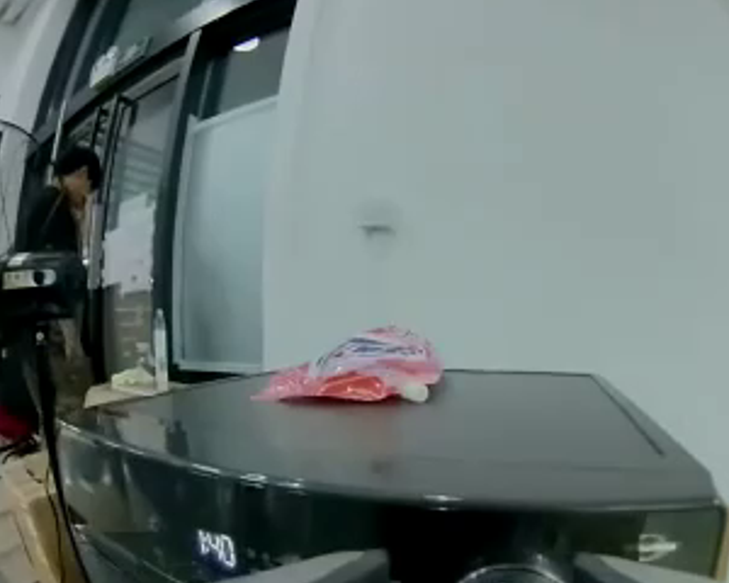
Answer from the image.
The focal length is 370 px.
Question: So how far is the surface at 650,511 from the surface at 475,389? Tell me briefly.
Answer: Best guess: 316 mm.

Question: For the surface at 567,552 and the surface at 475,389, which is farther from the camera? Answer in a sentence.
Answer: The surface at 475,389 is the farther one.

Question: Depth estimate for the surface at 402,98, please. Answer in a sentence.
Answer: It's 1032 mm away.

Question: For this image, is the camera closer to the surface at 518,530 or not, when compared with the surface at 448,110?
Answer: yes

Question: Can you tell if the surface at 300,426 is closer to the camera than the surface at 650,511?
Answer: no

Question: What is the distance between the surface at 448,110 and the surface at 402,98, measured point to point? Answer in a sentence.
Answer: It's about 144 mm.

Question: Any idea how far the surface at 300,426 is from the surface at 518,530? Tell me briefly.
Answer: roughly 206 mm

